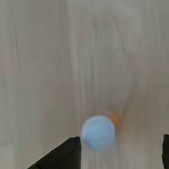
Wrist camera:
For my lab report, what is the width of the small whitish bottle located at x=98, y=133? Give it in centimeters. 1.8 cm
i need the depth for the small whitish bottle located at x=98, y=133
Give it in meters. 0.112 m
